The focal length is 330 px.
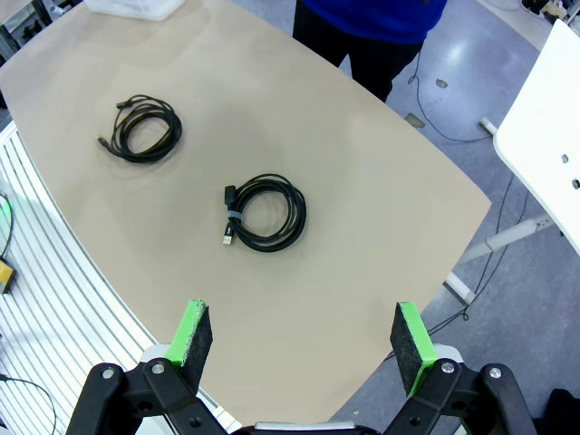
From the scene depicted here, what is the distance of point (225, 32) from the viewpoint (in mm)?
652

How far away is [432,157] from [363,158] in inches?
5.76

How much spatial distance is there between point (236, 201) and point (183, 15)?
0.534m

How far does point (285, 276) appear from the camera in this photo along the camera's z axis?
1.655ft

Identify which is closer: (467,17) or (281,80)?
(281,80)

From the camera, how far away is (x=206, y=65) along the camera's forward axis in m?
0.617

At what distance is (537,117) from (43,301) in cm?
133.6

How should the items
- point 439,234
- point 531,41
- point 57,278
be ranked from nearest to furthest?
point 439,234 < point 57,278 < point 531,41

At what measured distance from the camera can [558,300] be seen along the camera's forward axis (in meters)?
1.453

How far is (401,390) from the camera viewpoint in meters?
1.318

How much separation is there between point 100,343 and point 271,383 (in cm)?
38.8

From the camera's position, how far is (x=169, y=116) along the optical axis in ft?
1.824

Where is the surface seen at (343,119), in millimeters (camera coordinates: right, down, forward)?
(99, -201, 599)

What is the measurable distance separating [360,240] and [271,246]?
14.8 cm

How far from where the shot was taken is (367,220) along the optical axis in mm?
542

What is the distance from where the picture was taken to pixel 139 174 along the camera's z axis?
21.10 inches

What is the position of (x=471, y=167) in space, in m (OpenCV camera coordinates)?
(1.030, -0.328, 1.657)

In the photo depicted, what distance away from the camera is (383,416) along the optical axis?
1.274 meters

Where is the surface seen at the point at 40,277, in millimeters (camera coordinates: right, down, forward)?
(-583, 123, 599)

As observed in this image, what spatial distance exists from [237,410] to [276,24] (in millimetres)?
2149

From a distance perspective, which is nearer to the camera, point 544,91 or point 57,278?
point 57,278

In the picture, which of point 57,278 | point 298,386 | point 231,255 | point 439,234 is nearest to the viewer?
point 298,386

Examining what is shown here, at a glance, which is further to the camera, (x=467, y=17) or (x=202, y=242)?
(x=467, y=17)
